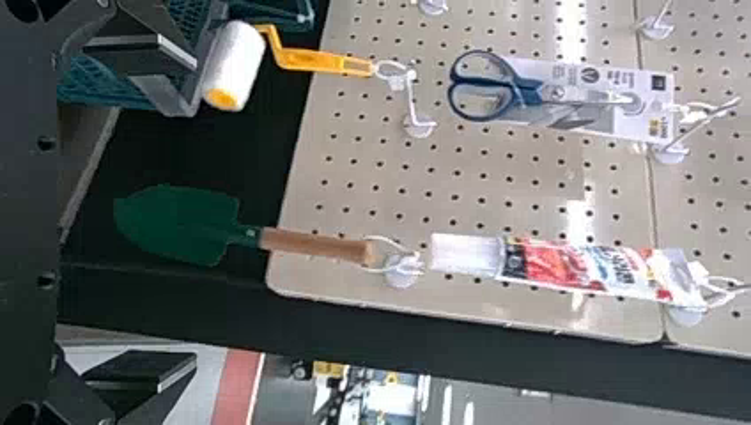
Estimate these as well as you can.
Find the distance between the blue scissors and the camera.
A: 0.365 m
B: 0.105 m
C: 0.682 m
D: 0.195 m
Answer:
A
